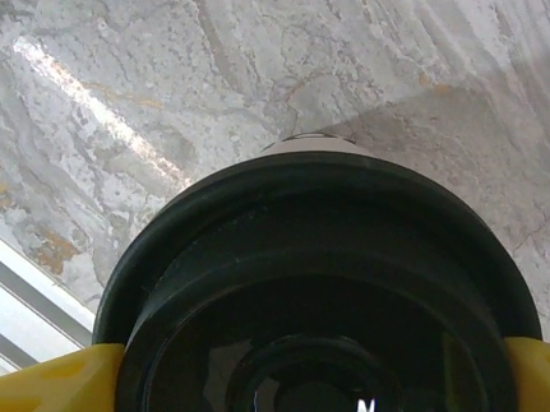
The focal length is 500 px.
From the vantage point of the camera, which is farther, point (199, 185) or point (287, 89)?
point (287, 89)

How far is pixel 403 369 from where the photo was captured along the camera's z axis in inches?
3.24

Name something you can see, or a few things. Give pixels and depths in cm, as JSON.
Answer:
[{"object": "takeout coffee", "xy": [319, 254], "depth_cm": 7.6}]

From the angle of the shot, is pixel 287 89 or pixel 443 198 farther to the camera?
pixel 287 89

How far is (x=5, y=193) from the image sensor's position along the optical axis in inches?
8.37

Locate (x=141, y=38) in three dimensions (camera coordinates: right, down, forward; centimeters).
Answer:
(-5.0, -6.3, 18.8)

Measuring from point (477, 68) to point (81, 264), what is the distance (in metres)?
0.182

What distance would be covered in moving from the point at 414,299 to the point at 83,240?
0.173 meters

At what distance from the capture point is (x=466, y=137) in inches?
7.49

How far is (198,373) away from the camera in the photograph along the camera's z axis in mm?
86

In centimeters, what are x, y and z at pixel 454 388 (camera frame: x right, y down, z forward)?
(3.0, 3.0, 8.2)

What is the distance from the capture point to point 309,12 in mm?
180

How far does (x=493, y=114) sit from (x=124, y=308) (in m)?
0.154

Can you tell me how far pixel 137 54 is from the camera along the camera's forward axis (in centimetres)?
19.0

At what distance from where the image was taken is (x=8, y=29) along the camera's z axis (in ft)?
0.627

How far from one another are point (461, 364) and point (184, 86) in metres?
0.148

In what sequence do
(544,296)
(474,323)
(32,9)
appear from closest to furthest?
(474,323) → (32,9) → (544,296)

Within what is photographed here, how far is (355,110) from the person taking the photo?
0.625 feet
